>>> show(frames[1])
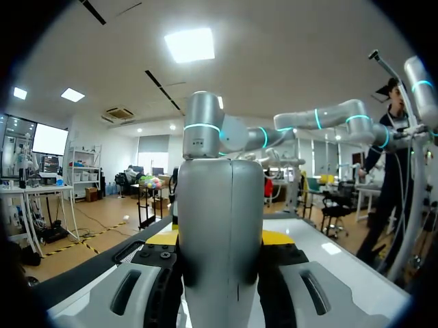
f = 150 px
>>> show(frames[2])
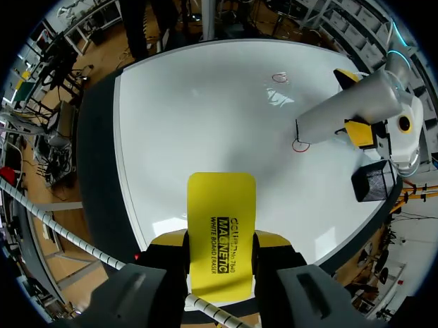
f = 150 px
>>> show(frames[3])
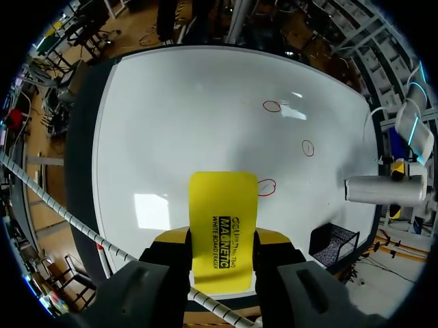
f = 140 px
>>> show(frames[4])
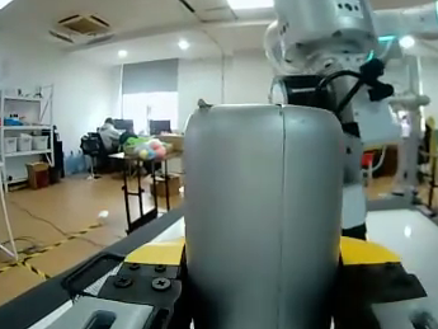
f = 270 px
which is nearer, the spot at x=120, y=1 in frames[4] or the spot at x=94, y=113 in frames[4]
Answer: The spot at x=120, y=1 in frames[4] is in front.
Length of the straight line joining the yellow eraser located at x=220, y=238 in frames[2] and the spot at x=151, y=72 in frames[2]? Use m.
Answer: approx 0.35 meters
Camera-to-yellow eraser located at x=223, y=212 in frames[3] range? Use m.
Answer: Its depth is about 0.10 meters.
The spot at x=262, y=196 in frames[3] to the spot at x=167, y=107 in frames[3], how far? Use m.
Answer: Roughly 0.24 meters in a straight line.
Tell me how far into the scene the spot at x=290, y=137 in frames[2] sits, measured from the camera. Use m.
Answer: Approximately 0.25 meters.
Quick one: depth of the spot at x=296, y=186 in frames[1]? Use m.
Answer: Maybe 2.08 meters.
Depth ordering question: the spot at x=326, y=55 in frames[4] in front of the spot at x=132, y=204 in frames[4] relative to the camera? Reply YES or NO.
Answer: YES
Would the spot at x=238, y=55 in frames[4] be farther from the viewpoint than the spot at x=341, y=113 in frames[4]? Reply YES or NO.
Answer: YES
